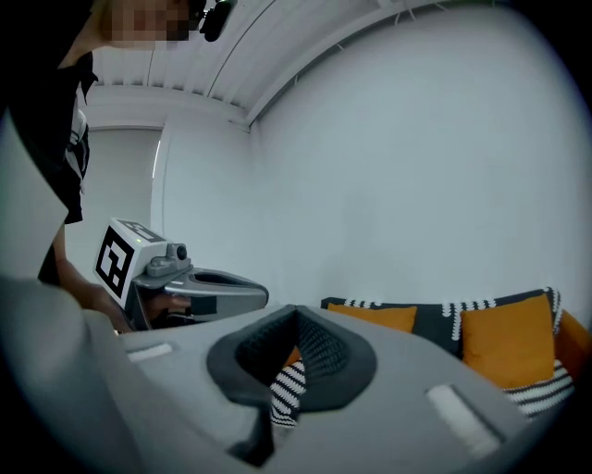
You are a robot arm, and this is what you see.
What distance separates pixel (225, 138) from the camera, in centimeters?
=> 134.2 centimeters.
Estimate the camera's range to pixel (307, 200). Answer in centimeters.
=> Pixel (307, 200) sits about 111.8 centimeters away.
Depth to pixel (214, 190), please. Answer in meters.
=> It's roughly 1.195 meters from the lens.
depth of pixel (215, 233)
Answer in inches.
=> 45.3 inches, roughly.
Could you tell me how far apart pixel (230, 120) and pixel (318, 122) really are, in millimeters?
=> I'd say 1230 millimeters.
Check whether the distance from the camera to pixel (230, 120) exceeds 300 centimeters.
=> nope
